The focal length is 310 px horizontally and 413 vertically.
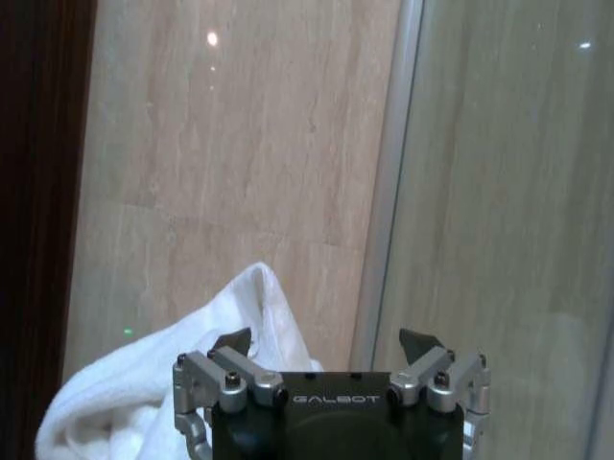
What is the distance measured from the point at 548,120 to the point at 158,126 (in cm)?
52.7

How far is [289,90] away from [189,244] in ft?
0.870

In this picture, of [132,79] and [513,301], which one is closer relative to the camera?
[513,301]

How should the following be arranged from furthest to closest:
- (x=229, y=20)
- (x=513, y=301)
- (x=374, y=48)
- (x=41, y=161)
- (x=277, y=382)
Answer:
(x=374, y=48) → (x=229, y=20) → (x=41, y=161) → (x=513, y=301) → (x=277, y=382)

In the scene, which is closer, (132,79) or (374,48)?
(132,79)

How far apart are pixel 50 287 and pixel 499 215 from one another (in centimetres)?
62.5

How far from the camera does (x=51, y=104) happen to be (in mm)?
437

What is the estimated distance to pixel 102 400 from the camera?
0.972ft

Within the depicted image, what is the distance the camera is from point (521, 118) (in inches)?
14.43

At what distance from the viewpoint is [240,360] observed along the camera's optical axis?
14.2 cm

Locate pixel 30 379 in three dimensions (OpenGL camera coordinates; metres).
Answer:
(-0.410, -0.160, -0.455)

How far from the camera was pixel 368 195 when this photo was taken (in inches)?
24.08

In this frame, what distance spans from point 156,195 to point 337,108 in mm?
335

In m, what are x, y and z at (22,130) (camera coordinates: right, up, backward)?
(-0.367, 0.101, -0.396)

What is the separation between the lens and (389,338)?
0.561m

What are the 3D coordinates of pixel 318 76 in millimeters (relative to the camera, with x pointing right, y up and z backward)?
(19, 218, -564)

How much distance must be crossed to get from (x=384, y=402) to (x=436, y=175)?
1.393 ft

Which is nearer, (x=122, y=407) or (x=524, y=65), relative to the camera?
(x=122, y=407)

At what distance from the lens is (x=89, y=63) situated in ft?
1.484

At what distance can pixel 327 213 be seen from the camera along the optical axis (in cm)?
58.9

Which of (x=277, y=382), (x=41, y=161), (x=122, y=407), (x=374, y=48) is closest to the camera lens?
(x=277, y=382)

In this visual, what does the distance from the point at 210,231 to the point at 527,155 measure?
459mm

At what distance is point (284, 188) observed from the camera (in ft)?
1.842
